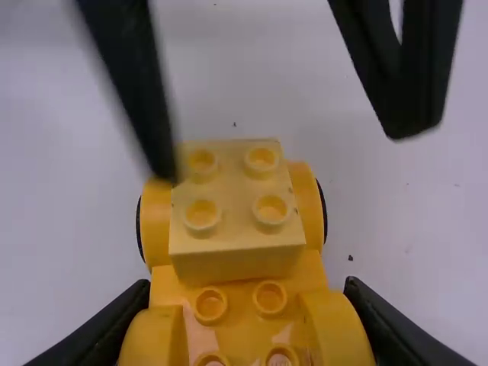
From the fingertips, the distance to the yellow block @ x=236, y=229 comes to 3.2 cm.
